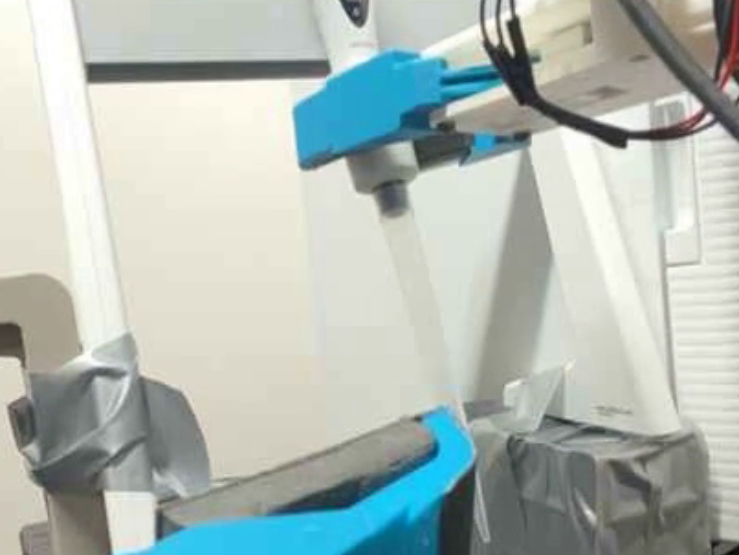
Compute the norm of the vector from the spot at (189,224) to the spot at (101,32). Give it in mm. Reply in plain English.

As the crow flies, the spot at (189,224) to the spot at (101,32) is 662 mm.

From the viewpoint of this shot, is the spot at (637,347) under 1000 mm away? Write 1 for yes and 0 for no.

1

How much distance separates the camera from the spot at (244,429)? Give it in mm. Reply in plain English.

In this image, the depth of the spot at (244,429) is roughly 1063 mm.

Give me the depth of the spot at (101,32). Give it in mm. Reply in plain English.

The spot at (101,32) lies at roughly 401 mm from the camera.

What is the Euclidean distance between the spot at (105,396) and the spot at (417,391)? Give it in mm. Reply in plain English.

The spot at (105,396) and the spot at (417,391) sit about 354 mm from each other.

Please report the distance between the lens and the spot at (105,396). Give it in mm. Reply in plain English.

The spot at (105,396) is at a depth of 337 mm.

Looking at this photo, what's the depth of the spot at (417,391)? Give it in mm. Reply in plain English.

The estimated depth of the spot at (417,391) from the camera is 654 mm.

